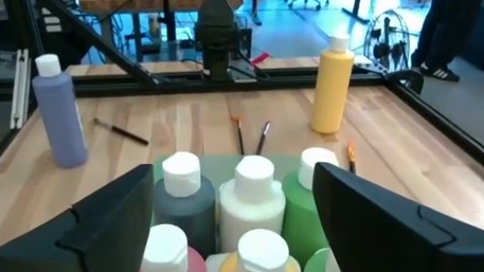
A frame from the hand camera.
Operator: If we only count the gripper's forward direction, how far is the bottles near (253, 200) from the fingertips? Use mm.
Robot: 113 millimetres
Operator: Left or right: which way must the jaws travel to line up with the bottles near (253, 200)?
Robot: right
